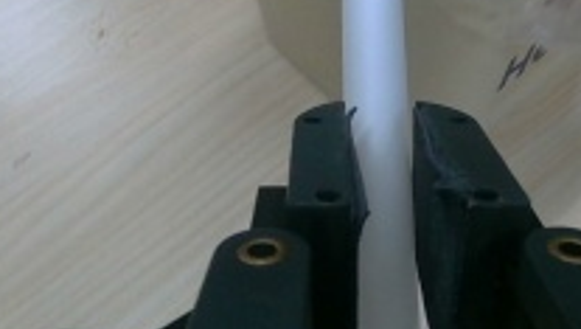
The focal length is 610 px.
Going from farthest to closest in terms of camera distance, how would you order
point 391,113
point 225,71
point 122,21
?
point 122,21 > point 225,71 > point 391,113

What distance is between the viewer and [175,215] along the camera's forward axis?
29.2 cm

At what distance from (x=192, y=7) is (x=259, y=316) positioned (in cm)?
32.5

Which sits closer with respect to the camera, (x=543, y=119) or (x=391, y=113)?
(x=391, y=113)

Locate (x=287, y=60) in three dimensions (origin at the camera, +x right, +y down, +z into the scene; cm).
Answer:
(-0.1, -5.8, 33.4)

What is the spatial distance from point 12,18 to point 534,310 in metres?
0.380

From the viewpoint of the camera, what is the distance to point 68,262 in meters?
0.286

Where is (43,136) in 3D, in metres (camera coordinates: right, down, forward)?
(-0.128, -0.015, 0.325)

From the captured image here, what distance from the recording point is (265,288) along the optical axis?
0.220 feet

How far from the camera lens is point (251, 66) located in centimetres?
33.5

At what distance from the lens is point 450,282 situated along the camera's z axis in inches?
3.15

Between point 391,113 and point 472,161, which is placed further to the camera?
point 391,113

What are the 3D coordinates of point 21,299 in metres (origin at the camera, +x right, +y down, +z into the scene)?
(-0.117, 0.058, 0.280)

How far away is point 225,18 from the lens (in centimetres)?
35.6

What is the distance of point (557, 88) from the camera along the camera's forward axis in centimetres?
30.4

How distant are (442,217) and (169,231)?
220 millimetres

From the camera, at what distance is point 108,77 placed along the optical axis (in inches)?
13.47

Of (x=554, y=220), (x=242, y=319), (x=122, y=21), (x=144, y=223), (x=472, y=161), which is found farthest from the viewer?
(x=122, y=21)

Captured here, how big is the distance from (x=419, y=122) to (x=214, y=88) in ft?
0.784

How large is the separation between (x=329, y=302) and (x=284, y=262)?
0.013 m

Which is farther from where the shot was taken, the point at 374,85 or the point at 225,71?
the point at 225,71

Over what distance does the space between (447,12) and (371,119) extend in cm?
10.2

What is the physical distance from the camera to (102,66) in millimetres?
347
